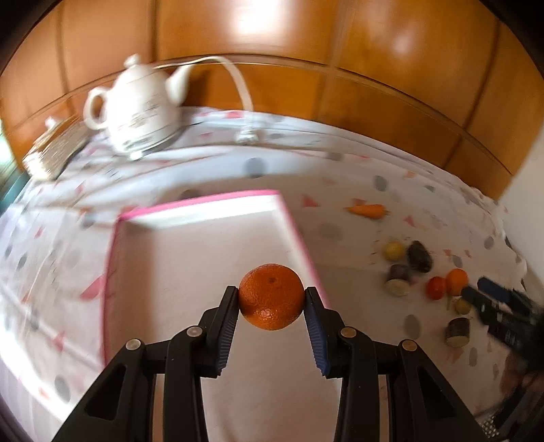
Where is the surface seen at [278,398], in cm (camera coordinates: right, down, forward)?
(0.6, 12.8, 12.9)

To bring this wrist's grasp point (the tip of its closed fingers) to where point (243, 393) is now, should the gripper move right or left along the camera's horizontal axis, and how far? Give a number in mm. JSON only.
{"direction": "left", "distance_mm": 21}

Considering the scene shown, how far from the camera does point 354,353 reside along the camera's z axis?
59 millimetres

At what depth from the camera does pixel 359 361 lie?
0.055 metres

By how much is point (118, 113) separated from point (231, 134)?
0.219m

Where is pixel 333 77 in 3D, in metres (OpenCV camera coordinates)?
(0.124, -0.316, 0.311)

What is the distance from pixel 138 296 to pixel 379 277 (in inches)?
10.13

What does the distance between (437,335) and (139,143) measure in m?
0.532

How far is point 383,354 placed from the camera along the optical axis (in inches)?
2.44

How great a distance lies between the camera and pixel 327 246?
0.759 ft

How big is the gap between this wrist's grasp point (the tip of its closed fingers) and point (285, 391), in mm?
90

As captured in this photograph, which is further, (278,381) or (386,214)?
(386,214)

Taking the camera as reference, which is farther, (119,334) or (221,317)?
(119,334)

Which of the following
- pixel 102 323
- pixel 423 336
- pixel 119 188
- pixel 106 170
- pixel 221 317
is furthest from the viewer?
pixel 106 170

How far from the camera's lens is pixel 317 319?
83 mm

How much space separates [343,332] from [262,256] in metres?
0.142

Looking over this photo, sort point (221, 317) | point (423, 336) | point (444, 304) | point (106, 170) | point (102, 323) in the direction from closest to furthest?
point (221, 317)
point (102, 323)
point (423, 336)
point (444, 304)
point (106, 170)

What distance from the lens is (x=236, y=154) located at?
277 mm

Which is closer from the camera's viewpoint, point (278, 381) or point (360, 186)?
point (278, 381)

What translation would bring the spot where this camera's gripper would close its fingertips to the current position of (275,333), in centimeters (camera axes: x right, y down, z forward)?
(0.5, 4.6, 3.4)

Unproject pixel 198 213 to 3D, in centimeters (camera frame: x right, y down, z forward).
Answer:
(-7.9, -2.6, 21.9)

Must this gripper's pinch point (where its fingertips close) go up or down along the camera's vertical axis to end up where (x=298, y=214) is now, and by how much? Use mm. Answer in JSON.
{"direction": "up", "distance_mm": 62}

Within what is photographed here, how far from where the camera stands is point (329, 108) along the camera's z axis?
1.201 feet

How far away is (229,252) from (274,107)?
33.9 centimetres

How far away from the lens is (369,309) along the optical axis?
0.621 ft

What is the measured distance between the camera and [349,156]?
1.029 ft

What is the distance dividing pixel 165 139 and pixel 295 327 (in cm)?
37.0
